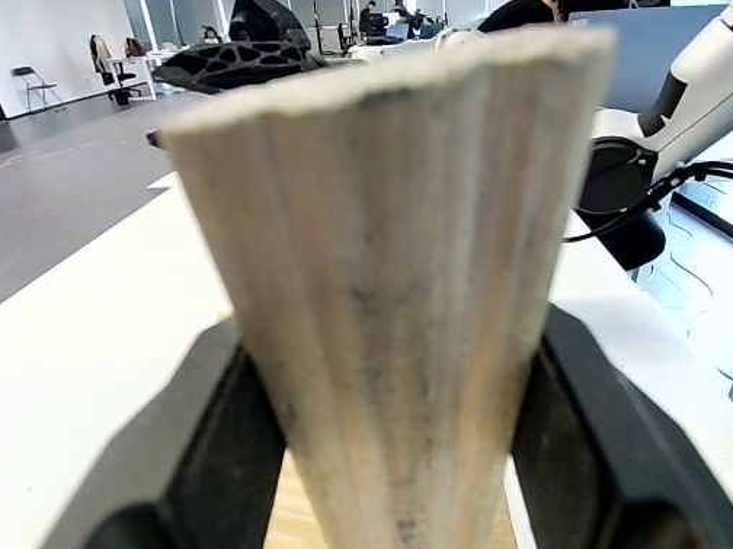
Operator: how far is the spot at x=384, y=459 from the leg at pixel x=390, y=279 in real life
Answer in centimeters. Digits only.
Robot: 3.2
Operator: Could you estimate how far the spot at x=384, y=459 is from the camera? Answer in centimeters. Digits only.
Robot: 7.1
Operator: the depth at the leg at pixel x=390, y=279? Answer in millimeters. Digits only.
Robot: 58
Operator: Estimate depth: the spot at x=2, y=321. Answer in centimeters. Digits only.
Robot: 45.3
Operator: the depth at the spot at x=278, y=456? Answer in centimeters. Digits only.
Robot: 7.6
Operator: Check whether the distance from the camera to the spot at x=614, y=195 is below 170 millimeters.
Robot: no
